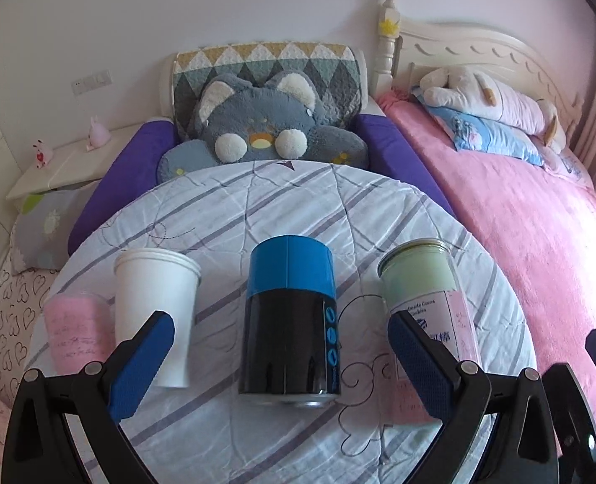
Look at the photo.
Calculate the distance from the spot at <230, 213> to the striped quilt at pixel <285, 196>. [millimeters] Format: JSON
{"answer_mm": 65}

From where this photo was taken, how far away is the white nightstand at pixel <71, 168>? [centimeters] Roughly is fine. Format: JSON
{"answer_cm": 76}

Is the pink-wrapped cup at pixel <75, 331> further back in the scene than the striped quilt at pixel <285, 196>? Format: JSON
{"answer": false}

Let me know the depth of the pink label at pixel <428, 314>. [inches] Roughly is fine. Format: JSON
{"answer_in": 6}

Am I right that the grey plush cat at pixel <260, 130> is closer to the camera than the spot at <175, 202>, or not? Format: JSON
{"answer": false}

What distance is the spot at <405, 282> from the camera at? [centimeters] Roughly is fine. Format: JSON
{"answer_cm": 17}

